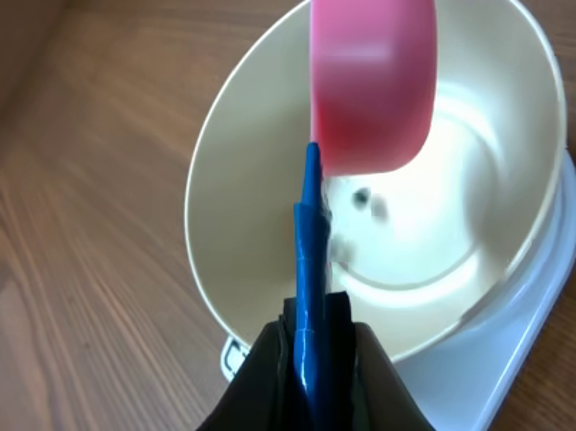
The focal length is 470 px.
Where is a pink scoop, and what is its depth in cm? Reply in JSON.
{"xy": [374, 16], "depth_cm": 11.9}
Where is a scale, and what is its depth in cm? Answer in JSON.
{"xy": [457, 375], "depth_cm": 20.1}
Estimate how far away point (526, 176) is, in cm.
18.2
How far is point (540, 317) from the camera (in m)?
0.195
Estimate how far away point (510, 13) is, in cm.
15.9
